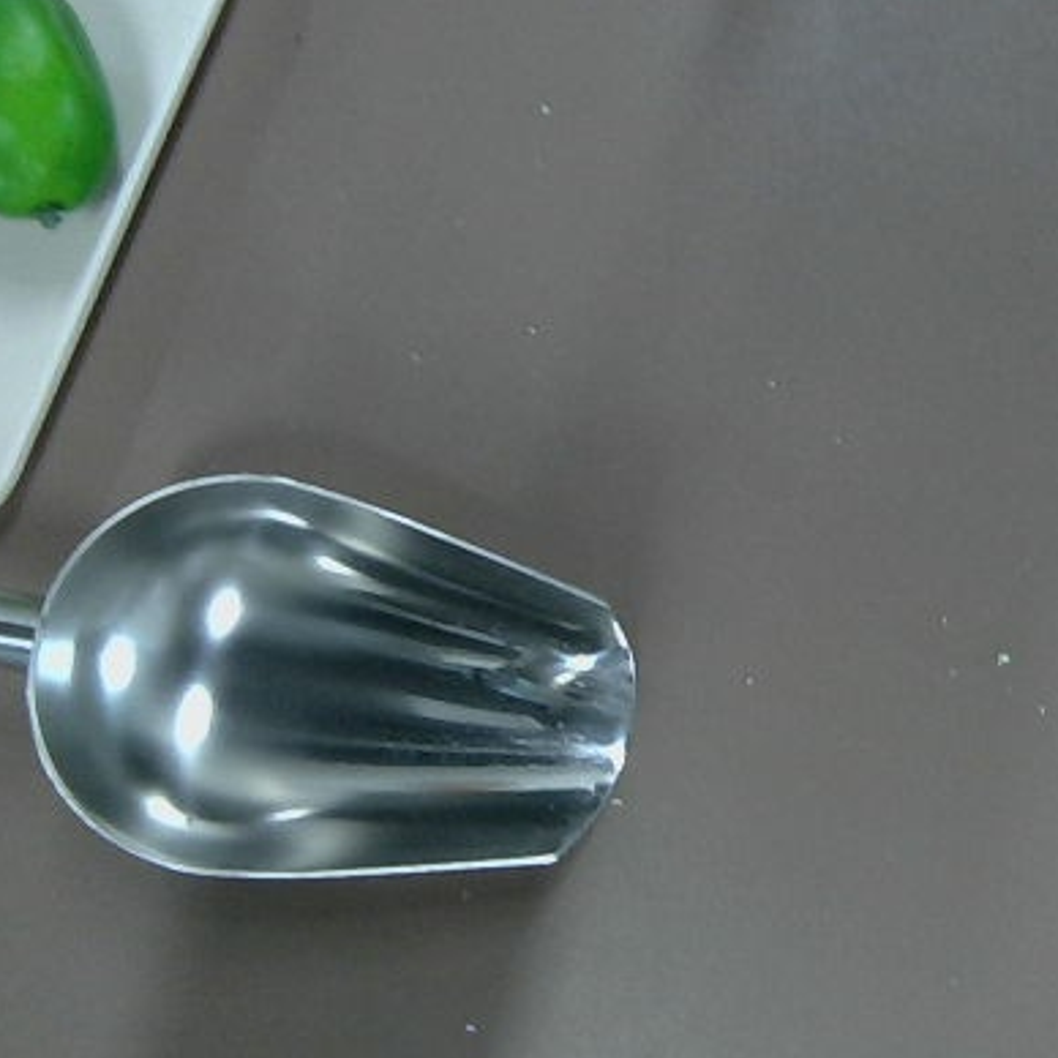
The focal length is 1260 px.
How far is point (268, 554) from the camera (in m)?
0.33
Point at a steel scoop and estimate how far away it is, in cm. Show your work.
Pixel: (328, 680)
Edges: (223, 478), (223, 873)
Size in the image = 873 − 478 = 395 px
Actual size ≈ 10.1 cm
Depth = focal length × actual size ÷ size in the image = 1260 × 10.1 ÷ 395 = 32.2 cm
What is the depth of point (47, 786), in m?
0.35
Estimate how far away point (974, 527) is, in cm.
35.5
